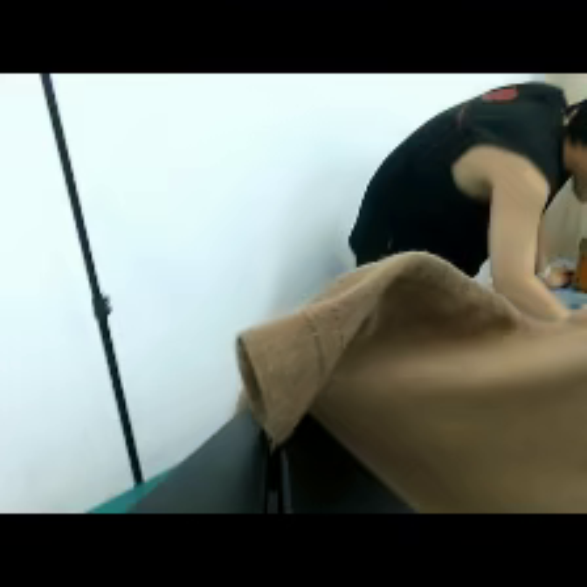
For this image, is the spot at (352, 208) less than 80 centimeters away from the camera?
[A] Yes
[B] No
B
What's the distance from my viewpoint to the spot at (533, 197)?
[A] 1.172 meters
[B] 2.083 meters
A
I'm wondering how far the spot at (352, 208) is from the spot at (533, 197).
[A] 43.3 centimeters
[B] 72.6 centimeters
B
